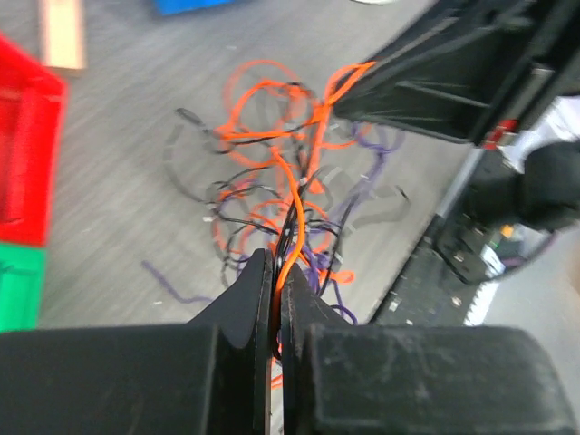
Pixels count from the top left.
Question: Need depth of the point at x=469, y=232 from the camera. (Unit: centimetres) Format: JSON
Answer: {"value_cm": 49}

Question: Under 70 centimeters from the camera, the point at x=559, y=154? Format: JSON
Answer: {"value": true}

Question: What's the camera depth reading for the point at x=447, y=335? (Unit: centimetres) Format: JSON
Answer: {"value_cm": 4}

Question: what is distance of the point at x=324, y=255 to the camera
(Unit: centimetres) Format: JSON
Answer: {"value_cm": 39}

Question: Camera distance of the point at x=57, y=139? (Unit: centimetres) Format: JSON
Answer: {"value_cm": 30}

Question: What's the depth to the point at x=252, y=139? (Unit: centimetres) Format: JSON
Answer: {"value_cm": 38}

